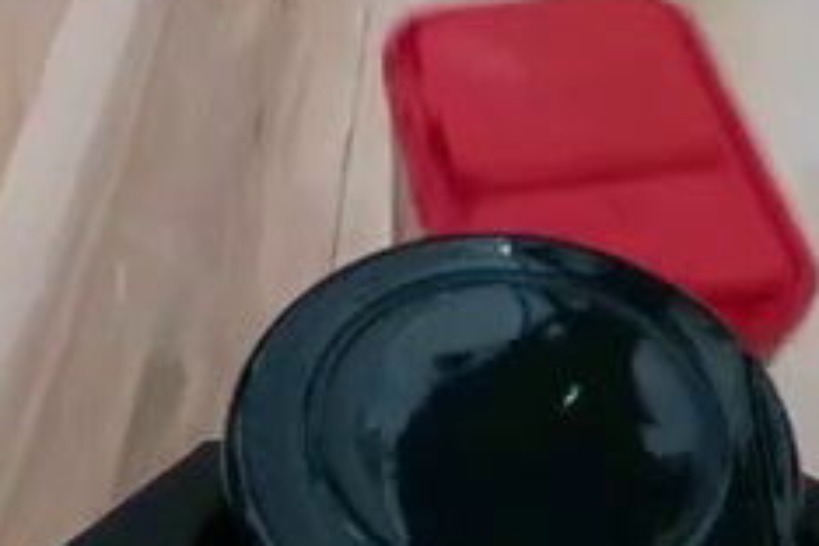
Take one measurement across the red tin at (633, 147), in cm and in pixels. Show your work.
True size ≈ 6.0 cm
Opposite edges: (385, 53), (787, 206)
Size in pixels = sqrt((787 - 385)^2 + (206 - 53)^2) = 430 px
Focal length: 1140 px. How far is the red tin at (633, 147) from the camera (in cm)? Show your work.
Distance from the camera = focal length * true size / size in pixels = 1140 * 6.0 / 430 = 15.9 cm
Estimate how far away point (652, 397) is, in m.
0.09
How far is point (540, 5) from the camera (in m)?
0.17
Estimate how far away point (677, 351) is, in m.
0.09
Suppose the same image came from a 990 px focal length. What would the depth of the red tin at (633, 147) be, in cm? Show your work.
Distance from the camera = focal length * true size / size in pixels = 990 * 6.0 / 430 = 13.8 cm
